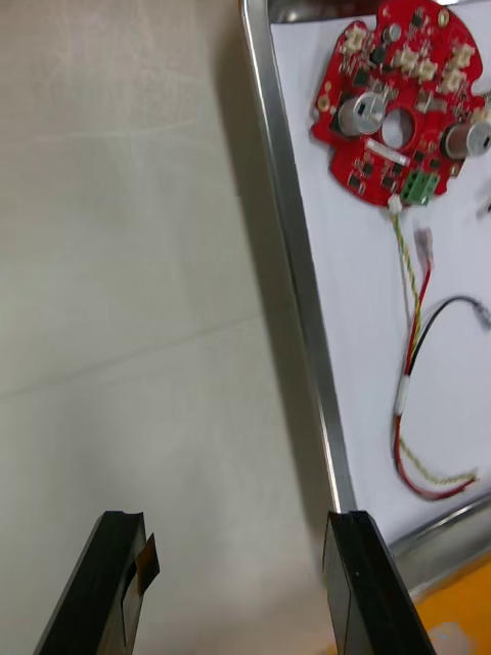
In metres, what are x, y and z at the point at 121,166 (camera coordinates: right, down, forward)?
(-0.049, -0.068, 0.170)

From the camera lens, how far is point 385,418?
0.243m

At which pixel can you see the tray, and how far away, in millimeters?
(295, 257), 190 millimeters

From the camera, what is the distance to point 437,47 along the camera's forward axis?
18.7cm

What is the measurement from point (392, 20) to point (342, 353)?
16.0 cm

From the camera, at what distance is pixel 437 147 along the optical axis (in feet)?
0.673

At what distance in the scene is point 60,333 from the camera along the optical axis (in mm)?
175

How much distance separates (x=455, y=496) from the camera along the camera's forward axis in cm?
27.6

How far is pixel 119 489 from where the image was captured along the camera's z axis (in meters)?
0.198

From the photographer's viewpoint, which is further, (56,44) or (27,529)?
(27,529)

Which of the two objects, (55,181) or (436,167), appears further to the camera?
(436,167)

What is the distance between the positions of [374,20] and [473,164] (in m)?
0.093

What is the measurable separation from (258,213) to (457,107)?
0.114 metres

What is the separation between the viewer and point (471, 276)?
9.43 inches

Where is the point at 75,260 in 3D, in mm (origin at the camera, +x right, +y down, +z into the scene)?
(-69, -28, 171)

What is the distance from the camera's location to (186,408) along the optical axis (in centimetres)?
20.2

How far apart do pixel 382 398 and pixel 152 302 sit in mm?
146

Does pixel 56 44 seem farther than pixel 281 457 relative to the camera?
No
